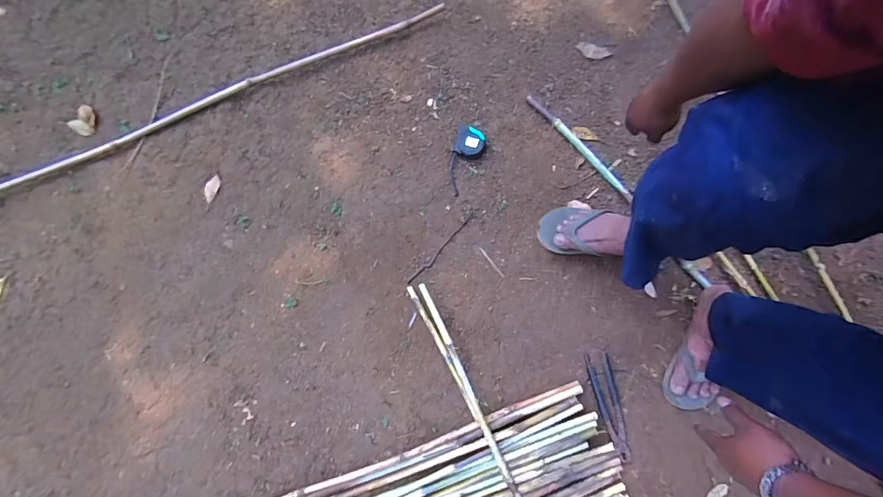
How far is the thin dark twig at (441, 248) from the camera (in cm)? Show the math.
Endpoints: (474, 215), (408, 284)
Actual size ≈ 22.1 cm
Size in the image = √((474 − 408)² + (284 − 215)²) = 95 px
Focal length ≈ 400 px
Distance from the camera = focal length × actual size / size in the image = 400 × 22.1 / 95 = 93.1 cm
